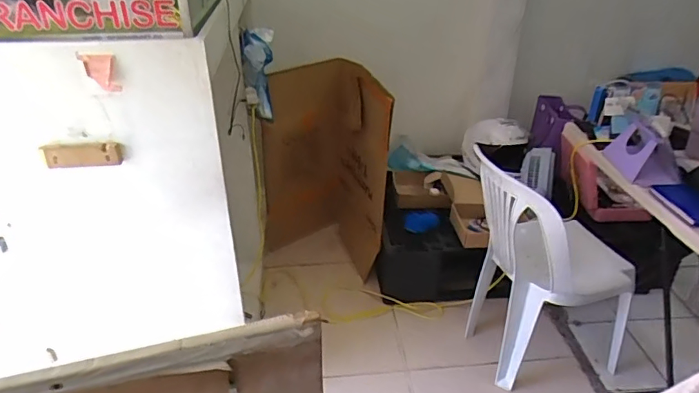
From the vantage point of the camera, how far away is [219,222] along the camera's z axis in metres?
1.227

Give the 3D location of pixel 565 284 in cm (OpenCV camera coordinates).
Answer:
(59.8, 24.3, 138.5)

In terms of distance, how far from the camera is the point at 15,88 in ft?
3.400

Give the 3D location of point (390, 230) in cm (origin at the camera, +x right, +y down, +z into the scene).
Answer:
(15.8, 13.1, 193.2)

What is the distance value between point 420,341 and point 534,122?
119.1 centimetres

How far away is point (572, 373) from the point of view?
5.453 feet

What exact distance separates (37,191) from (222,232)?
1.402 ft

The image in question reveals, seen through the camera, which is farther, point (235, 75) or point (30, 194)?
point (235, 75)

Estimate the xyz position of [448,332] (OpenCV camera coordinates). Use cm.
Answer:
(36.9, 50.6, 186.5)

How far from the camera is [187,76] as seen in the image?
1047 mm

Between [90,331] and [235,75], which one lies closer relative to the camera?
[90,331]

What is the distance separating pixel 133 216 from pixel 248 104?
64.2 cm

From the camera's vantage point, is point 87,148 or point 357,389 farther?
point 357,389

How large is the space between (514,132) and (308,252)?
3.493 ft

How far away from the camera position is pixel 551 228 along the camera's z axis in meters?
1.318

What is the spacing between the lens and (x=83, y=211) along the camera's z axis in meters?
1.191

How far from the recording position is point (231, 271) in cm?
132.3

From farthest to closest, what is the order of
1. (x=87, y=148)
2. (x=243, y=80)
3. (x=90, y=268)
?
(x=243, y=80) → (x=90, y=268) → (x=87, y=148)

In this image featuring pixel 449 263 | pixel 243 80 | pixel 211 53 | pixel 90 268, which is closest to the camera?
pixel 90 268

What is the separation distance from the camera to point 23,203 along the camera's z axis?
117.1 centimetres

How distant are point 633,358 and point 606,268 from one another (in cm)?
46.2

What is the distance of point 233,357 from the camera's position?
61.2 cm

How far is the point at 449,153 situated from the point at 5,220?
194.8 cm
